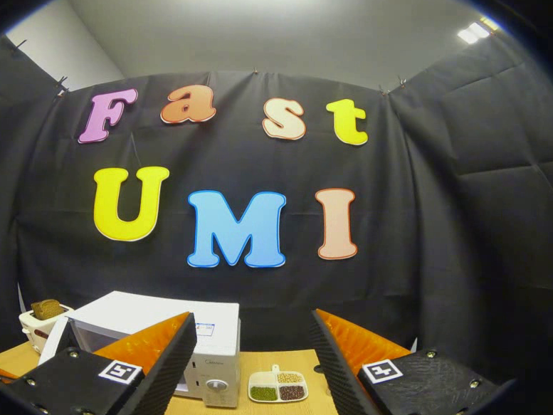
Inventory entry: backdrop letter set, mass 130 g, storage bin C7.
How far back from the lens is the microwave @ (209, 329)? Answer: 41.8 cm
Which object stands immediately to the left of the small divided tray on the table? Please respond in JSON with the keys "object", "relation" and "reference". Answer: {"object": "white microwave", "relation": "next to", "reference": "divided tray"}
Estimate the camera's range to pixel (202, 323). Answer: 44.3 cm
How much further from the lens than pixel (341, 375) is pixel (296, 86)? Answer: 89.5 cm
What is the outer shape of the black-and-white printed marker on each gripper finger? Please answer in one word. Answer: Square
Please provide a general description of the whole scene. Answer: The photograph shows a table in front of a black fabric backdrop, on which colourful letters spell "Fast UMI". A white appliance and a small tray with differently coloured contents are on the table. Two gripper fingers with orange parts extend into the view from the lower corners.
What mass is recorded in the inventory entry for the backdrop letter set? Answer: 130 g
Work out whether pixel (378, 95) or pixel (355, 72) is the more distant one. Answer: pixel (355, 72)
